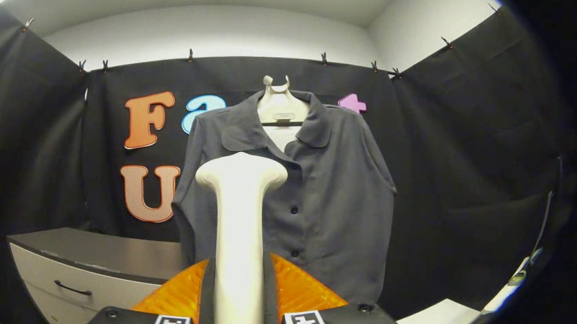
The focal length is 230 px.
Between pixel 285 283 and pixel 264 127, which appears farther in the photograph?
pixel 264 127

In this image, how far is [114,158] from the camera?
89.9 centimetres

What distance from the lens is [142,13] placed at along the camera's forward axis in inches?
60.33

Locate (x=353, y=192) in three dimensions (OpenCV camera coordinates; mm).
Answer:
(137, 72, 453)

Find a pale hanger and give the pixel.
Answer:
(282, 104)

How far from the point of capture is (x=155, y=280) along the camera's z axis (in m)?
0.315

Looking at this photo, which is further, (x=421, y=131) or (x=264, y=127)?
(x=421, y=131)

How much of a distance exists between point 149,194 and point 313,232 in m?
0.871

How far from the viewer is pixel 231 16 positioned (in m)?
1.780

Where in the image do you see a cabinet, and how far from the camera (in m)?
[81, 279], 0.257 m

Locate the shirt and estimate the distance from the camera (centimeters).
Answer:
(321,203), 43.4 centimeters

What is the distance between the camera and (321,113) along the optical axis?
1.592ft

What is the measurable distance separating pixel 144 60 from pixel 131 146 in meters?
0.719

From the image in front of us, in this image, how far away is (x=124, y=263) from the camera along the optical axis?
35.0 centimetres

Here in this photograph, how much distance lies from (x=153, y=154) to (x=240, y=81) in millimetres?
644

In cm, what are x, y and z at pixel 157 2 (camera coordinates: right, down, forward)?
(-125.2, -203.7, 151.6)

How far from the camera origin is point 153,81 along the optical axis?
103.0cm

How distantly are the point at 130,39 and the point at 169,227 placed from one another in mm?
2002

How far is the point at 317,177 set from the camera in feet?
1.460

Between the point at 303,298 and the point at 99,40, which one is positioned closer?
the point at 303,298
